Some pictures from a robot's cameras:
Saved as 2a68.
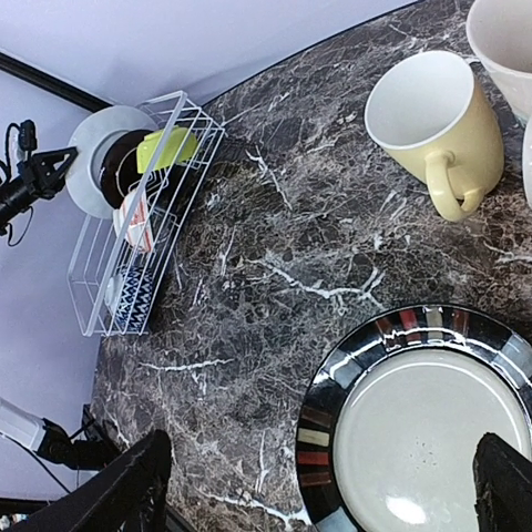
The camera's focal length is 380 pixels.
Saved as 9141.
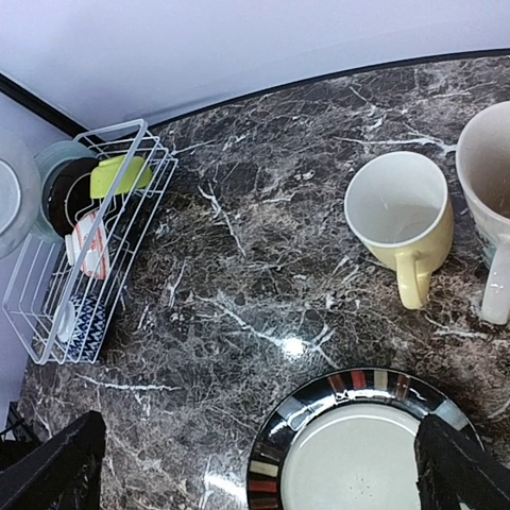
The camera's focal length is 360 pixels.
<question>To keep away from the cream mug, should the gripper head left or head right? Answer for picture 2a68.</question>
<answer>Left.</answer>
